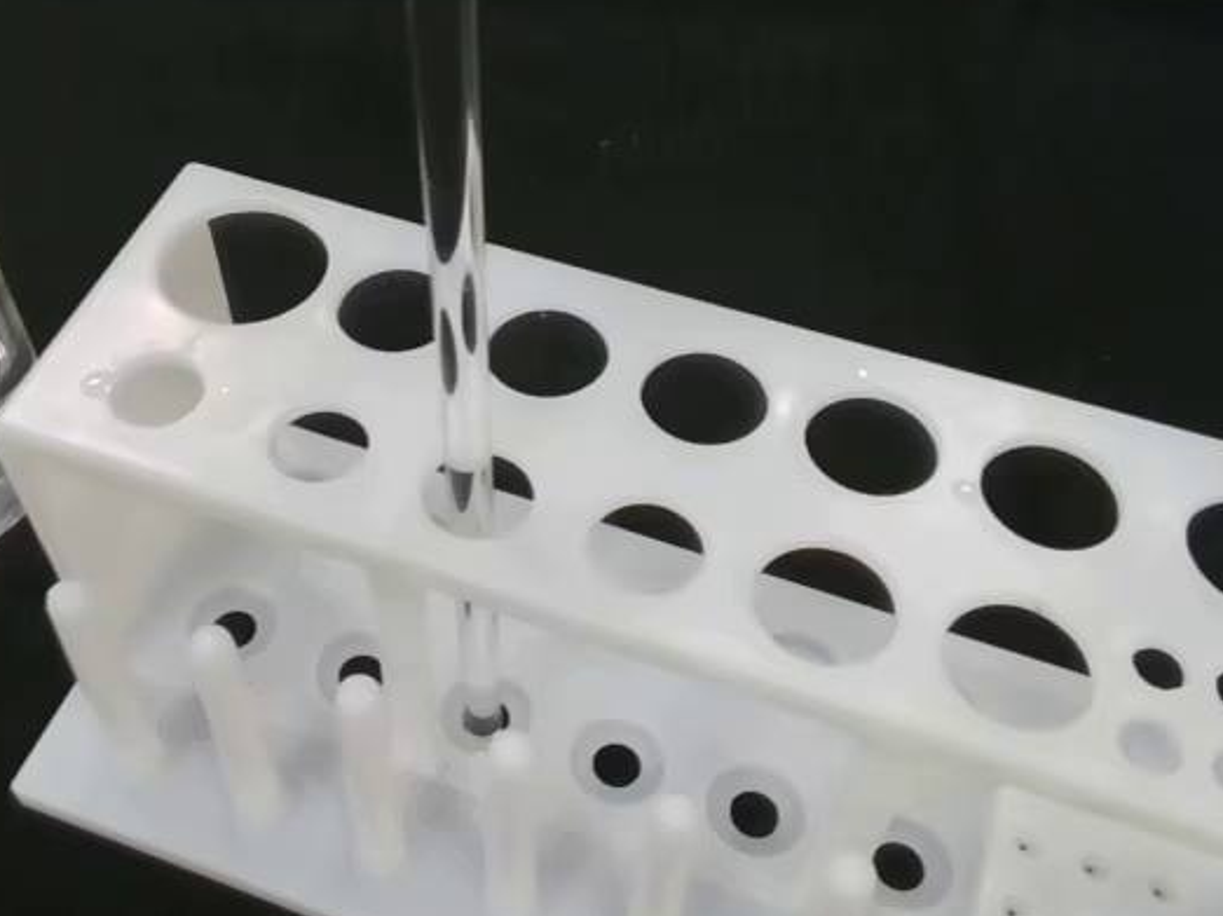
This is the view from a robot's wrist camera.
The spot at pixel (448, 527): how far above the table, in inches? 3.5
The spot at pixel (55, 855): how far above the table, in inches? 0.0
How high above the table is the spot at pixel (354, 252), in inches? 3.5
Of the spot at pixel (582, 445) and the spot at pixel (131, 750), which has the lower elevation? spot at pixel (131, 750)
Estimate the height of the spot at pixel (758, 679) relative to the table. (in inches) 3.5
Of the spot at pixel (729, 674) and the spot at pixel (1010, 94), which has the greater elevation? spot at pixel (729, 674)
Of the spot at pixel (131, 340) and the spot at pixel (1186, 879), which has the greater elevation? spot at pixel (131, 340)
